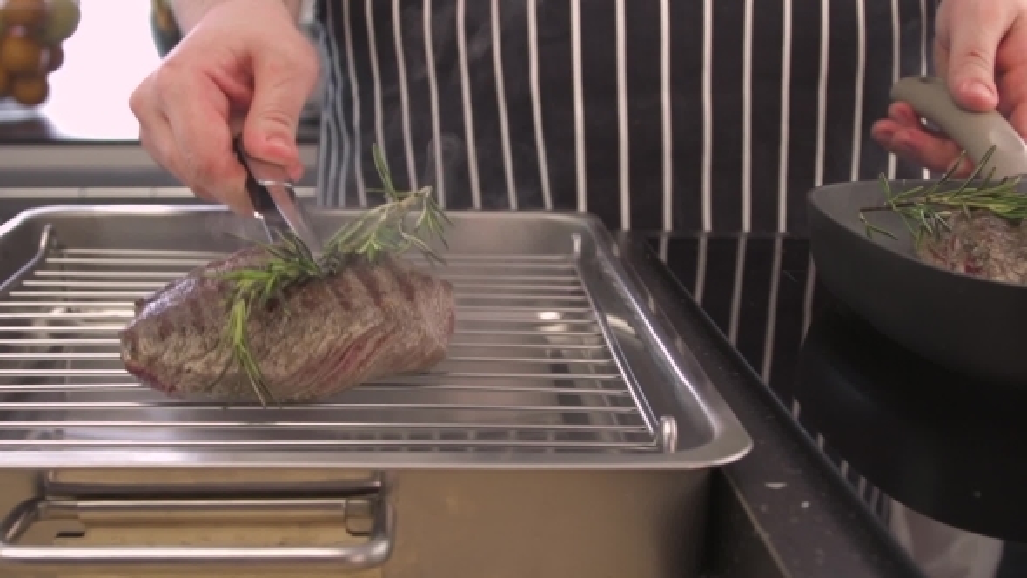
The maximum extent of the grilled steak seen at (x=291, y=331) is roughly 0.166 meters.
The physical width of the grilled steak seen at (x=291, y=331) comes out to 0.079 meters.
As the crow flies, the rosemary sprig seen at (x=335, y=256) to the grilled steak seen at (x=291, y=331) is 0.065 meters.
